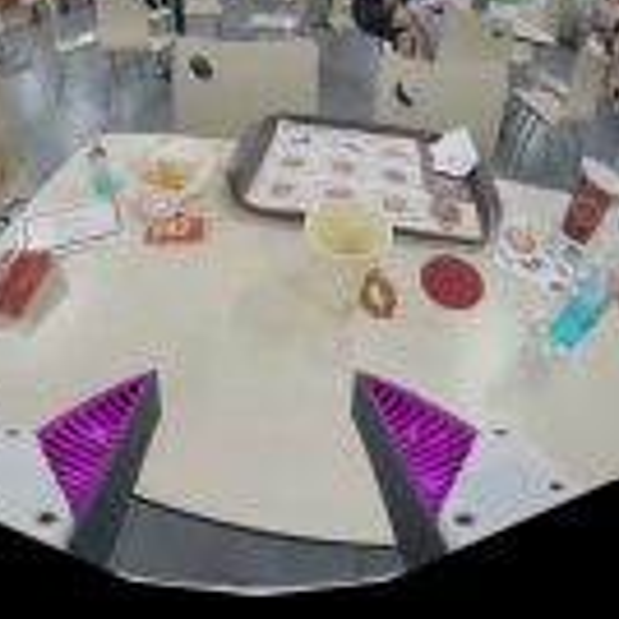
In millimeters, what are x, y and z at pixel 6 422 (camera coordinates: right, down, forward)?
(-316, 144, 334)

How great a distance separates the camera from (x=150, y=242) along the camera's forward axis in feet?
1.673

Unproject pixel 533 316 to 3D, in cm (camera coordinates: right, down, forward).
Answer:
(30.1, 2.4, 48.2)

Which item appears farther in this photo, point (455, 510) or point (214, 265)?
point (214, 265)

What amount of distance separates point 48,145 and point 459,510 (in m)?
2.621

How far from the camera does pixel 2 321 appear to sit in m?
0.405

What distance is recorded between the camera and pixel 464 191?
24.37 inches

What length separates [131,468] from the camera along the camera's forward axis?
4.07 inches

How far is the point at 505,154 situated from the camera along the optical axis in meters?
2.143

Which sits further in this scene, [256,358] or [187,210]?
[187,210]

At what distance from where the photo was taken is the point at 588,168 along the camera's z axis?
50.0 centimetres

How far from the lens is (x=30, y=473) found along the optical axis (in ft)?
0.235

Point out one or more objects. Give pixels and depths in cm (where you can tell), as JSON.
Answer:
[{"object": "round pale table", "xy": [228, 362], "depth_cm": 41.8}, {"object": "bowl", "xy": [168, 182], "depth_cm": 53.3}, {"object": "yellowish cup", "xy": [353, 251]}, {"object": "blue label", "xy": [579, 307], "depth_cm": 39.0}, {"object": "dark red cup", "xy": [588, 200], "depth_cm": 51.6}]

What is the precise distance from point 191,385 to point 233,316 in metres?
0.097

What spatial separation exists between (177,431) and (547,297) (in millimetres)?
496

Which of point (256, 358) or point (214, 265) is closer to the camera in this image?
point (256, 358)

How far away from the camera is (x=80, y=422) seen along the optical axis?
0.337ft

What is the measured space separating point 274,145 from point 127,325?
16.44 inches
